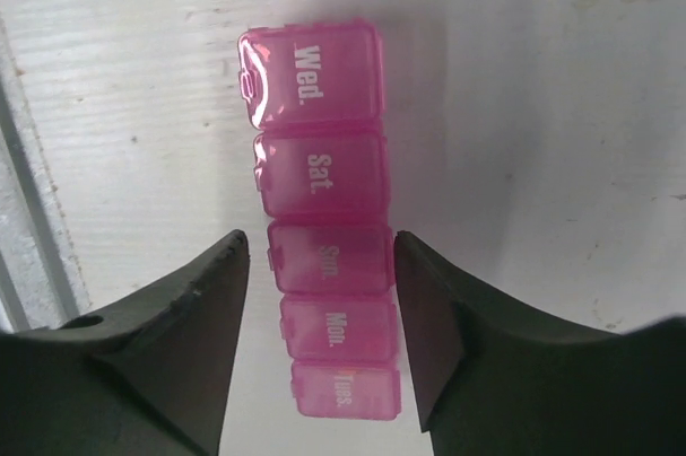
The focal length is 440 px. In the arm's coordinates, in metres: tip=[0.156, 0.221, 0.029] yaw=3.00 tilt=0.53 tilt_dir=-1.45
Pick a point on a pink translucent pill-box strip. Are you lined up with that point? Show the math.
Pink translucent pill-box strip: at (340, 391)
Spot straight below the gripper: (321, 240)
Error right in the picture ≈ 0.008 m
Error up in the picture ≈ -0.055 m
Picture right, in the arm's axes = (cos(yaw), sin(yaw)) = (cos(3.00), sin(3.00)) = (-0.990, 0.141)
Picture up, in the arm's axes = (-sin(yaw), cos(yaw)) = (-0.141, -0.990)
Move = error right × picture right + error up × picture up = 0.008 × (-0.990, 0.141) + (-0.055) × (-0.141, -0.990) = (0.000, 0.056) m
Target = tip + move = (0.156, 0.221) + (0.000, 0.056) = (0.156, 0.277) m
Distance to move = √(0.000² + 0.056²) = 0.056 m
Lined up (within 0.02 m)? 0.056 ≥ 0.02, so no
